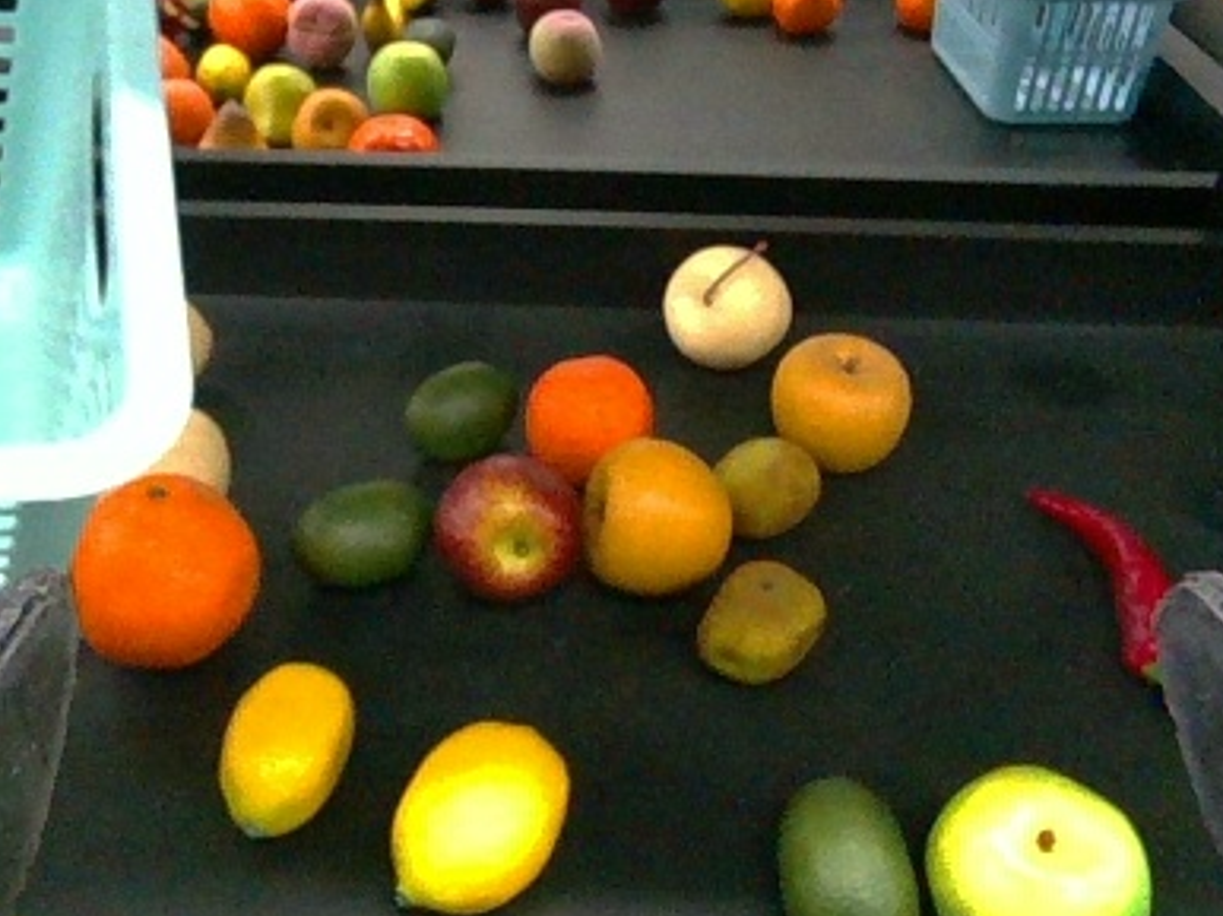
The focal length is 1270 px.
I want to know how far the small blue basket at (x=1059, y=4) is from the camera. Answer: Approximately 50.0 inches.
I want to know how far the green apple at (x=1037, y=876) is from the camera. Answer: Approximately 19.5 inches.
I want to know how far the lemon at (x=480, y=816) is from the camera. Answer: Approximately 20.7 inches.
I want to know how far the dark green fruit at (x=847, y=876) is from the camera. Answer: Approximately 20.1 inches.
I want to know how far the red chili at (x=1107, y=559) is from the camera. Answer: Approximately 28.1 inches.
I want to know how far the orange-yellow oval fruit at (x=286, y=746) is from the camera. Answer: Approximately 22.4 inches.
